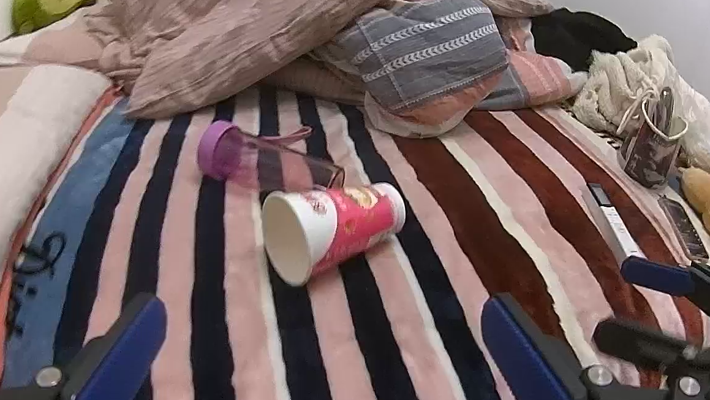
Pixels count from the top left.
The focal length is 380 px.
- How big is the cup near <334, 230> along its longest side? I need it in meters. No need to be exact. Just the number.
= 0.13
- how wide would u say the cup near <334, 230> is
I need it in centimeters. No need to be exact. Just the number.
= 7
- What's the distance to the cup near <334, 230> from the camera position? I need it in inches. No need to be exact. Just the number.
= 12
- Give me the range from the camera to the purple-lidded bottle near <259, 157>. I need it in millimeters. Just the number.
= 424
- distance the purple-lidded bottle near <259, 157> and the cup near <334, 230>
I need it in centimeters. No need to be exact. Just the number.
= 16
